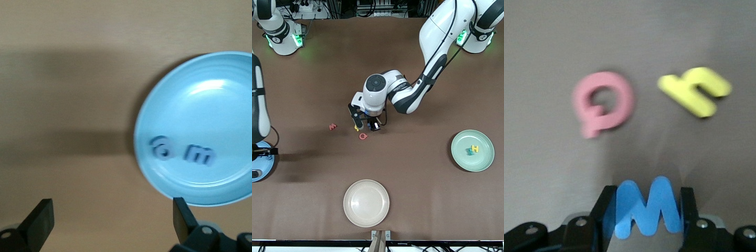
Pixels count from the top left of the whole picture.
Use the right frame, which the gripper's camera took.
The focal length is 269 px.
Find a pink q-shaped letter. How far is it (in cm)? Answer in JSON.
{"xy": [603, 103], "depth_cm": 16.0}
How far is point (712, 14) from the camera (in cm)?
15.8
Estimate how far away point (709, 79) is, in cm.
15.1
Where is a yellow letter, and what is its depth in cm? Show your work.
Position in the image: (694, 90)
Opposite edges: (680, 104), (708, 68)
Apparent size = √((708 − 680)² + (104 − 68)²) = 46 px
Real size ≈ 2.6 cm
Distance from the camera = focal length × real size ÷ apparent size = 269 × 2.6 ÷ 46 = 15.2 cm
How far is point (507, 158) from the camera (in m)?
0.164
